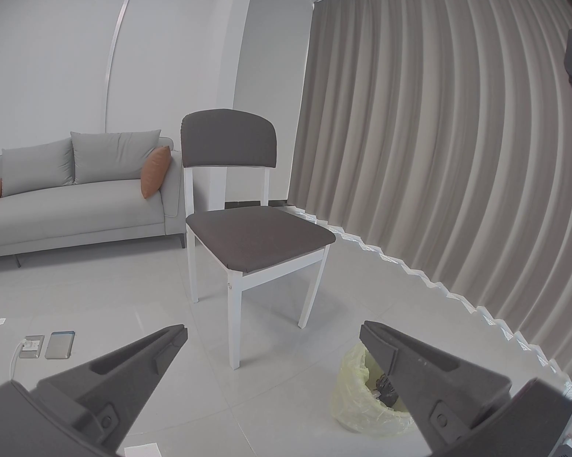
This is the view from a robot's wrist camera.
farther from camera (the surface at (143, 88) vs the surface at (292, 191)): the surface at (292, 191)
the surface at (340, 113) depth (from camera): 1.70 metres
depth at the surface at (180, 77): 1.26 metres
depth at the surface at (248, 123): 0.65 metres
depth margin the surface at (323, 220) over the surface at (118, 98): 1.07 metres
